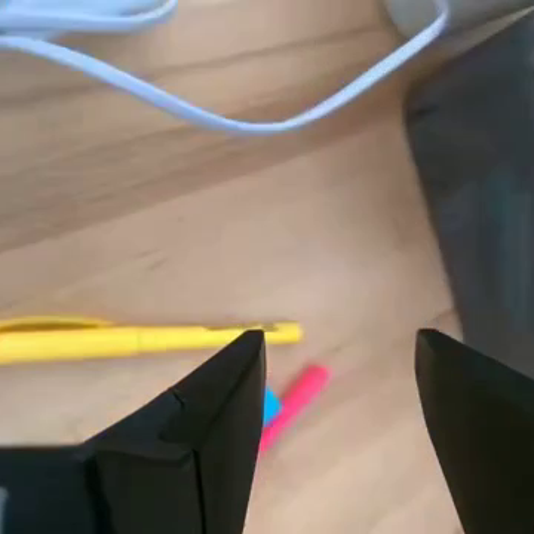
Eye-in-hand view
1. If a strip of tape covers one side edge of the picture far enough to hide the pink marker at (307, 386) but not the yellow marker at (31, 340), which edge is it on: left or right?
Right.
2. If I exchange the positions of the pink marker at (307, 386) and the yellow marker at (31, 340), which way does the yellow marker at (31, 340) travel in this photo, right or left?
Right.
